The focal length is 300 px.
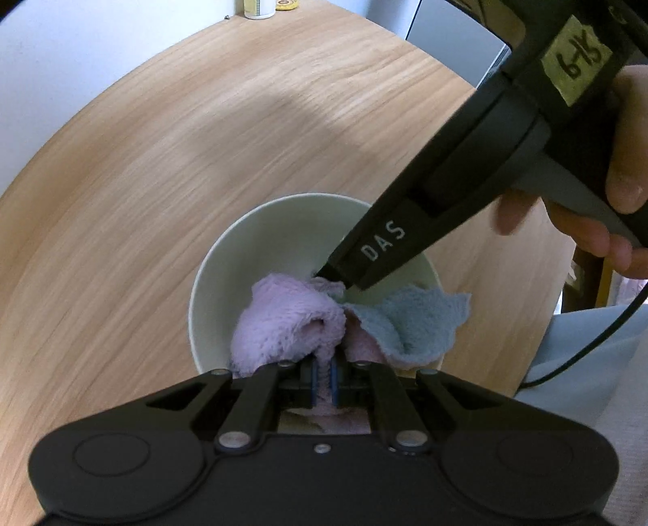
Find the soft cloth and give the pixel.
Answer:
[284, 324]

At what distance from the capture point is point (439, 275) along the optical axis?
0.701 feet

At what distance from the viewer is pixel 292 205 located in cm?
16.2

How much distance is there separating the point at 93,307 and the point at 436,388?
22.0cm

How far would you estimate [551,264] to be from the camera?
0.24 metres

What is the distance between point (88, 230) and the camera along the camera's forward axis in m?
0.18

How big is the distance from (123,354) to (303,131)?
21.9 centimetres

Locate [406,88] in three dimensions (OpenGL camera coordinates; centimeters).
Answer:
(8.8, 19.7, -26.3)

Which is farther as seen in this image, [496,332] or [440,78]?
[440,78]

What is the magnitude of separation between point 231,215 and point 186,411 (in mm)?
162

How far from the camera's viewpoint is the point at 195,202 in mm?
203

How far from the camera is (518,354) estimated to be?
210mm

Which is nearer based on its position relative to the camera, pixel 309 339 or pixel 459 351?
pixel 309 339

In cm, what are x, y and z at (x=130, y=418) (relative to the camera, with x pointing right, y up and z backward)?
(-4.7, -3.5, -5.7)

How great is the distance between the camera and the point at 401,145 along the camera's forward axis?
0.24m

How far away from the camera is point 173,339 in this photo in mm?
177

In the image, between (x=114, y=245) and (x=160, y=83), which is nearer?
(x=114, y=245)

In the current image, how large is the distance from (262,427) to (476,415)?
5.3 centimetres
